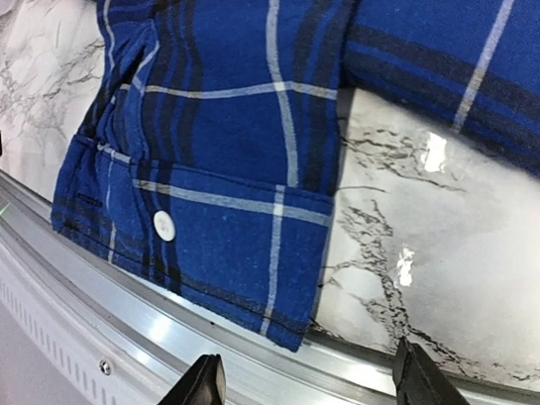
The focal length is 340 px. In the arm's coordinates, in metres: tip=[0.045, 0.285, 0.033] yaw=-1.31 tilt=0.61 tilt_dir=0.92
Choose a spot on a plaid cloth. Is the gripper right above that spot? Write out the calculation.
Plaid cloth: pixel (209, 129)
Where the gripper would land: (327, 338)
Offset right in the picture ≈ -0.039 m
Offset up in the picture ≈ 0.077 m
Picture right, in the arm's axes = (cos(yaw), sin(yaw)) = (cos(-1.31), sin(-1.31)) = (0.258, -0.966)
Picture up, in the arm's axes = (-sin(yaw), cos(yaw)) = (0.966, 0.258)
Move = offset right * picture right + offset up * picture up = -0.039 * (0.258, -0.966) + 0.077 * (0.966, 0.258) = (0.064, 0.058) m
New position = tip + move = (0.045, 0.285) + (0.064, 0.058) = (0.109, 0.343) m
Length of the move = sqrt(0.064^2 + 0.058^2) = 0.086 m
Lined up (within 0.02 m)? 0.086 >= 0.02, so no
